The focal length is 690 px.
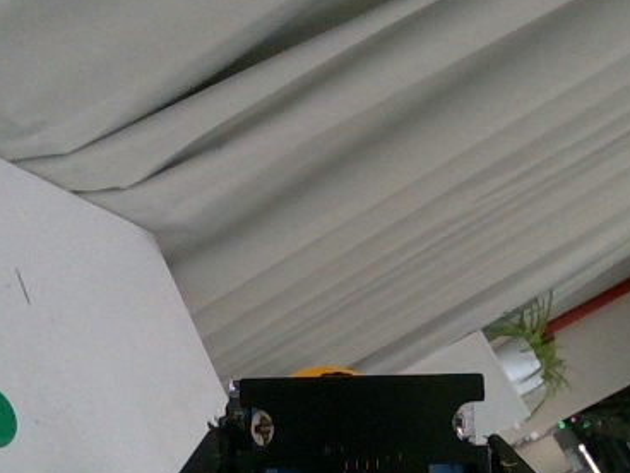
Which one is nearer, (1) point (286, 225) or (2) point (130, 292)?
(2) point (130, 292)

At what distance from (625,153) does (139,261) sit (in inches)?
35.52

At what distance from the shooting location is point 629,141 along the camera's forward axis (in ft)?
4.068

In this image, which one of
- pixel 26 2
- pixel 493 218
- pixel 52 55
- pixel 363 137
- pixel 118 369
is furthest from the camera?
pixel 493 218

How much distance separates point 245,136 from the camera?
0.817 m

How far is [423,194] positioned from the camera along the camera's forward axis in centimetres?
105.7

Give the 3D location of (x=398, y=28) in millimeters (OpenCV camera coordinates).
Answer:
(90, -228, 775)

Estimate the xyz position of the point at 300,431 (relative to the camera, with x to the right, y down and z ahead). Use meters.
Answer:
(-0.002, 0.025, 0.087)

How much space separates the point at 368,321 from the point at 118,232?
2.118 ft

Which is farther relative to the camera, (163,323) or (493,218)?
(493,218)

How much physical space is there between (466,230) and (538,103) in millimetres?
348

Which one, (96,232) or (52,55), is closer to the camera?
(52,55)

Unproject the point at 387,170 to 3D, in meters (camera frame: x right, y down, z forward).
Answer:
(0.100, -0.090, 0.961)

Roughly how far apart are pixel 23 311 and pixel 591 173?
3.423 feet

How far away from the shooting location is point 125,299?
2.563 feet

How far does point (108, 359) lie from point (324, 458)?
24.81 inches

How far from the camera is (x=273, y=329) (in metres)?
1.213

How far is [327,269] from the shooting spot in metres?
1.124

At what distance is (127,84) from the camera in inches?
25.72

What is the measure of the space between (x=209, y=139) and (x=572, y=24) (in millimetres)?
477

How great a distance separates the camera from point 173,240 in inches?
38.04

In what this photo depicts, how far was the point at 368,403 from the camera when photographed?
8.8cm

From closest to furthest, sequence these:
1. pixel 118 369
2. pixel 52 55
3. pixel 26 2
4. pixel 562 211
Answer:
pixel 26 2 < pixel 52 55 < pixel 118 369 < pixel 562 211
